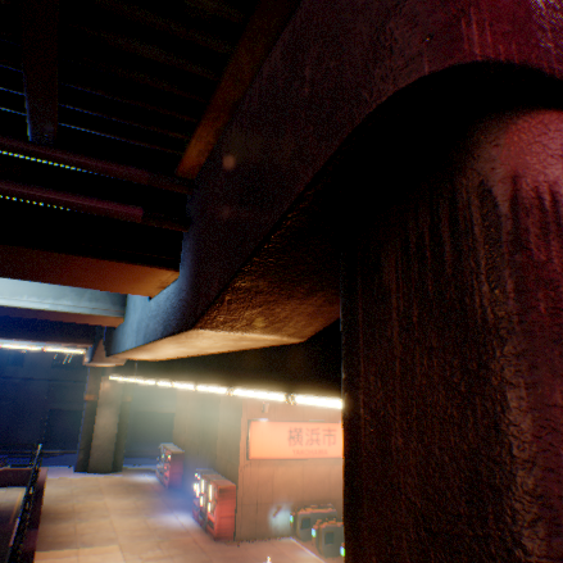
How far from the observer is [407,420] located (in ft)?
7.67

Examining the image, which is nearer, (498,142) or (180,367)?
(498,142)

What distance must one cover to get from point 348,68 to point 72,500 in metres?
25.1

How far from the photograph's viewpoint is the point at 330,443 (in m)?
20.6

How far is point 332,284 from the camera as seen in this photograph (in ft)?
12.5

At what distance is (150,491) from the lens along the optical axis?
78.2 feet

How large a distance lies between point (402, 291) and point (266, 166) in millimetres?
1445

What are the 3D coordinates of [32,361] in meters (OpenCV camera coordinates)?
(-22.65, 7.16, 35.88)

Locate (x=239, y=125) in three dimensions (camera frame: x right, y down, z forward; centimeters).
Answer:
(-43, -156, 395)

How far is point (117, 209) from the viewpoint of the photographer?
15.6 feet

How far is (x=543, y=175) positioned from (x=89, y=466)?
3133cm

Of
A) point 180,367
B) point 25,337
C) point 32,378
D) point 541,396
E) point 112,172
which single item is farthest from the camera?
point 32,378

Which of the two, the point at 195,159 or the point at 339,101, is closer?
the point at 339,101

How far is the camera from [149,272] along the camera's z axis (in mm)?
5483

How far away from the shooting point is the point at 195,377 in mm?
8889

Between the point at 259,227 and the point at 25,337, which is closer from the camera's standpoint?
the point at 259,227

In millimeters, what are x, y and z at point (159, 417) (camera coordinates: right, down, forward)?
(-13075, 14256, 43470)

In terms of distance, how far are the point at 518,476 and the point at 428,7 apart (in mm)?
2170

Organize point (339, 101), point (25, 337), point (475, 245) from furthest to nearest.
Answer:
1. point (25, 337)
2. point (339, 101)
3. point (475, 245)

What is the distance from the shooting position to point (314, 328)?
4811 millimetres

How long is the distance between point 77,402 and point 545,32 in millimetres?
42754

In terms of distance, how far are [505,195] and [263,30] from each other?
95.5 inches

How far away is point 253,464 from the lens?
1876 centimetres
